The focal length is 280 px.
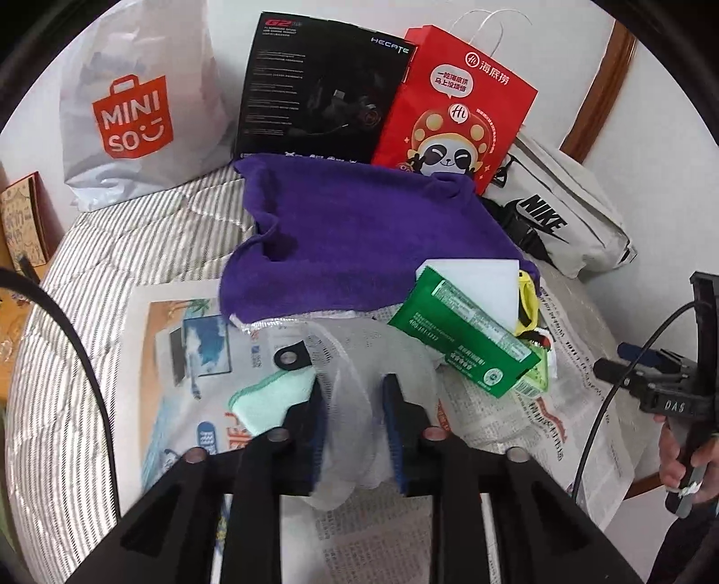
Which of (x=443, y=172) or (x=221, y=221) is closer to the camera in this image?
(x=221, y=221)

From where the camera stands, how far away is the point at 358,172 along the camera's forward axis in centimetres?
34.9

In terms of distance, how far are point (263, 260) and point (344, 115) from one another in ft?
0.907

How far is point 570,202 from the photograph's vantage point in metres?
0.365

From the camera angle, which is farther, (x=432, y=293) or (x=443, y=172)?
(x=443, y=172)

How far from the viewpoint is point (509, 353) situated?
19.4 centimetres

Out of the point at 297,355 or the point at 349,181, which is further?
the point at 349,181

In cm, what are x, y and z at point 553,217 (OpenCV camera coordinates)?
(36.6, -17.6, 39.1)

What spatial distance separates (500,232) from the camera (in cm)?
35.3

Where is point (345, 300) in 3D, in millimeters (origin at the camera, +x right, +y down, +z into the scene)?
(-8, -9, 223)

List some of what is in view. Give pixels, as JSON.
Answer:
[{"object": "thin black cable", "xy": [68, 333]}]

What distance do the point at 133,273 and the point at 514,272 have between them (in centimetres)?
32.7

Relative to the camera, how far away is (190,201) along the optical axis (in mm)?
267

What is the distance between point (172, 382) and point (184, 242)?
0.145 m

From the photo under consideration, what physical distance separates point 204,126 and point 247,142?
0.263 feet

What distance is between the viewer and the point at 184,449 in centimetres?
13.2

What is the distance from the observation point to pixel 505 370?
20.2 cm

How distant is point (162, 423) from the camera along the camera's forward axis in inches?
5.32
